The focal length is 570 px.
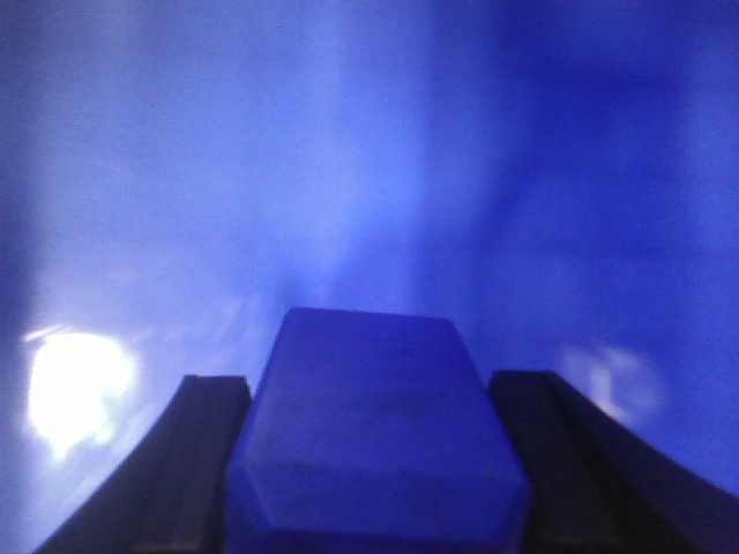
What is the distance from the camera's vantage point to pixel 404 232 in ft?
0.645

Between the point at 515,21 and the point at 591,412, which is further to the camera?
the point at 515,21

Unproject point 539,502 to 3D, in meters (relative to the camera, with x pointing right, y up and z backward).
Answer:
(0.023, -0.033, -0.077)

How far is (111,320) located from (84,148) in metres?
0.056

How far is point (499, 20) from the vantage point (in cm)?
20.3

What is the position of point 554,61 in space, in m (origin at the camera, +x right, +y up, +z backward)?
(0.067, 0.071, -0.206)

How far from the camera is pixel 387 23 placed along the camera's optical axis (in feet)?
0.645

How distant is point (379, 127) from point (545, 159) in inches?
2.40

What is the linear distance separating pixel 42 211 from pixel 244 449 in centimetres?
14.2

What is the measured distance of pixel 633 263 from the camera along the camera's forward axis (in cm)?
20.6

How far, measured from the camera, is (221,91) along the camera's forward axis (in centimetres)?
18.9

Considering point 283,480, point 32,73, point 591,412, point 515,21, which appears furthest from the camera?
point 515,21

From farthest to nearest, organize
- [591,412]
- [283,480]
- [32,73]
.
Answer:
[32,73] > [591,412] > [283,480]

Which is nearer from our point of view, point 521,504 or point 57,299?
point 521,504

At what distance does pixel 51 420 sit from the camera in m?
0.181

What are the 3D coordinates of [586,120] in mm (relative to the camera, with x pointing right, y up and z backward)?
(78, 50, -207)

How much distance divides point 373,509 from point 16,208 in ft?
0.539

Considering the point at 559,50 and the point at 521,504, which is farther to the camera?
the point at 559,50

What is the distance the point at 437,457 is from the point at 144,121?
6.04 inches

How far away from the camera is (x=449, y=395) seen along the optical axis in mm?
93

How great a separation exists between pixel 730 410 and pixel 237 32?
0.218 meters

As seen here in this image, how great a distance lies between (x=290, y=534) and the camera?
0.069 m

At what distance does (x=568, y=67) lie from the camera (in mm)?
207
